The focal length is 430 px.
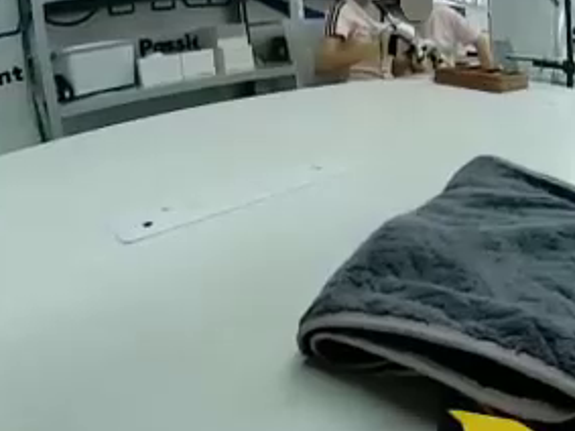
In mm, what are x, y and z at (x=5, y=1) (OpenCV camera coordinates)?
(-1545, -1272, 1846)

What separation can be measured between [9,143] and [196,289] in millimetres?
2446

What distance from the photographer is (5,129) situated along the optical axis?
81.79 inches

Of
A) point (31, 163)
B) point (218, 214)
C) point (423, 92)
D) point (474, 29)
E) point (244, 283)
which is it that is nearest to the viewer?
point (244, 283)

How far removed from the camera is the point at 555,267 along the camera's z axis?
0.247 m

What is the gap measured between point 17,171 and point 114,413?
0.611m

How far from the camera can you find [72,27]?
217.6 centimetres

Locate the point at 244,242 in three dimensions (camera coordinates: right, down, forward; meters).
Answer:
(-0.035, 0.023, 0.357)

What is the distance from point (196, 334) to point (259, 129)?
0.565 meters

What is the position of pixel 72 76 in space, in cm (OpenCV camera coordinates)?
(-107.8, -73.5, 192.9)

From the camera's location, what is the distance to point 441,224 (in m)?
0.287

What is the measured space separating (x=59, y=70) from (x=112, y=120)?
0.548 metres

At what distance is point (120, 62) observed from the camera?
6.848 feet

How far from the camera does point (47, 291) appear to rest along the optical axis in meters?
0.291

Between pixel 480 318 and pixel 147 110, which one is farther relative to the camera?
pixel 147 110

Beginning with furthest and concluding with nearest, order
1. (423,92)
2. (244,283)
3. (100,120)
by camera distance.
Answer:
1. (100,120)
2. (423,92)
3. (244,283)

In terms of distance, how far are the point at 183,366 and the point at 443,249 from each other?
0.166 m

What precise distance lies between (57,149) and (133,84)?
160.1 centimetres

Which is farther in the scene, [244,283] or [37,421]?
[244,283]

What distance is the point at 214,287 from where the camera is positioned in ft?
0.975

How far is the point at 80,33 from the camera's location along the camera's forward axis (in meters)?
2.223

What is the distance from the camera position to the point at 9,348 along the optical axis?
22.6 centimetres
